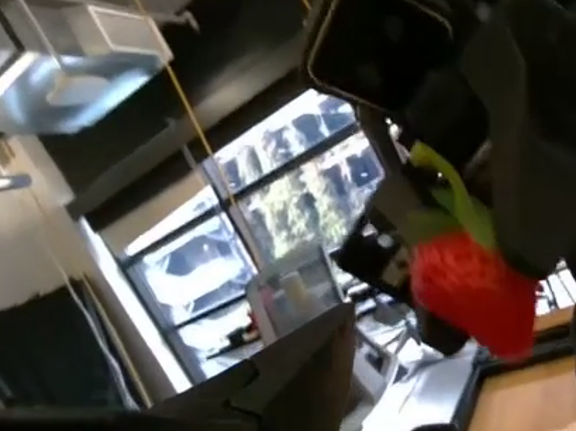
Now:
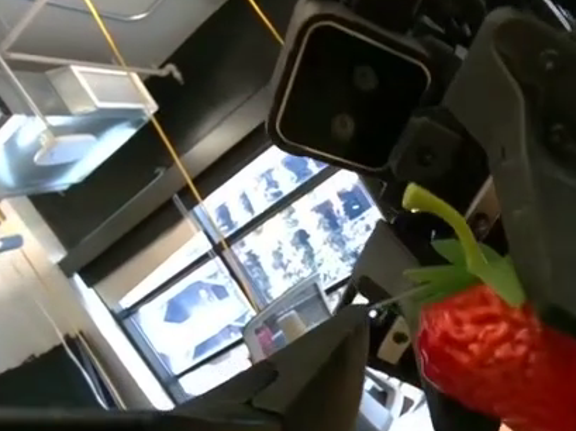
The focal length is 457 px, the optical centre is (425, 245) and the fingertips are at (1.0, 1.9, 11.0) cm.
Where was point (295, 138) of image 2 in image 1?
[326, 79]
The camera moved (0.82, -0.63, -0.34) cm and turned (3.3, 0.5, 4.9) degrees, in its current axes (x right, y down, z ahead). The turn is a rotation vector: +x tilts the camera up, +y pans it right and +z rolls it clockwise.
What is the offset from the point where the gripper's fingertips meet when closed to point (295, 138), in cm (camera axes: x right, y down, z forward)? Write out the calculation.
Same point in image 1: (326, 79)
Lens distortion: small
Corrected for the turn = (326, 79) rotated by (-3.3, -0.5, -4.9) degrees = (311, 117)
Disparity in y = 117 - 138 = -21 px
Pixels from centre = 117 - 245 = -128 px
Depth = (focal length * move down - pixels from centre * move ahead) / disparity = (457 * (-0.63) - (-128) * (-0.34)) / (-21) = (-287.91 - 43.52) / (-21) = -331.43 / (-21) = 15.8 cm
Right of the camera = (x - centre x) * depth / focal length = (295 - 425) * 15.8 / 457 = -4.5 cm
Down from the camera = (y - centre y) * depth / focal length = (138 - 245) * 15.8 / 457 = -3.7 cm
From the fingertips = (right, down, depth) - fingertips = (-4.5, -3.7, 15.8) - (1.0, 1.9, 11.0) = (-5.5, -5.6, 4.8) cm
Between the fingers? no
